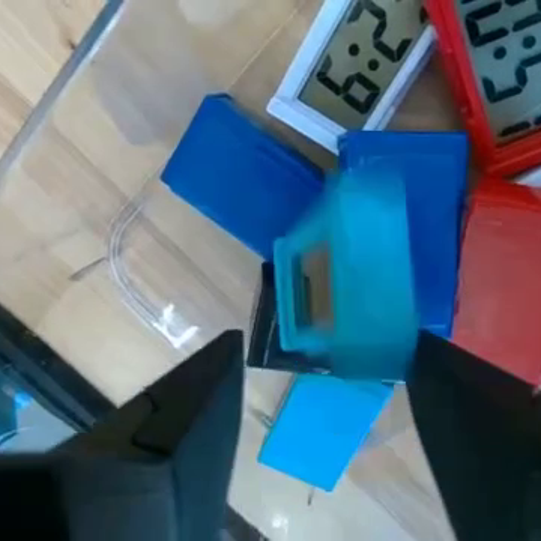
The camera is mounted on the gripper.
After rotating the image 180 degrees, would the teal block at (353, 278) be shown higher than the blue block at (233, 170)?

yes

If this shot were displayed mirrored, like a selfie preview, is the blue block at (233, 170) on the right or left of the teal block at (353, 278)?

right

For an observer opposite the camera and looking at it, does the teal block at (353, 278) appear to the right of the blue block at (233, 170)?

no

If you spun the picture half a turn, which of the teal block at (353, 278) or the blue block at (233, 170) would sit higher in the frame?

the teal block

